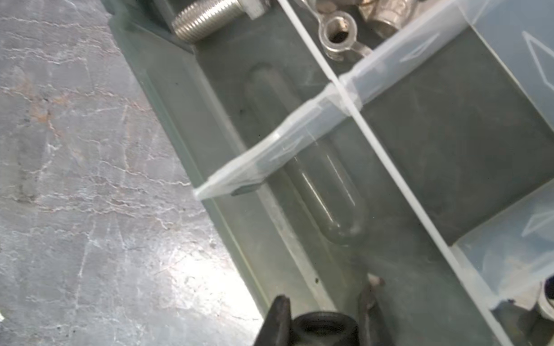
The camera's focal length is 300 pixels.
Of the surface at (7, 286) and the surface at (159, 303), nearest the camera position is the surface at (159, 303).
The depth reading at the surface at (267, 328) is 0.08 m.
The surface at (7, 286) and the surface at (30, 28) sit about 0.16 m from each other.
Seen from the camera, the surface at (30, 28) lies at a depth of 0.22 m.
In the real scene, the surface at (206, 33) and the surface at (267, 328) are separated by 0.14 m, point to point.
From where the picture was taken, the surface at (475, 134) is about 0.13 m away.
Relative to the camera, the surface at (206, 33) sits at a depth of 0.16 m.
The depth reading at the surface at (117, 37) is 0.13 m.
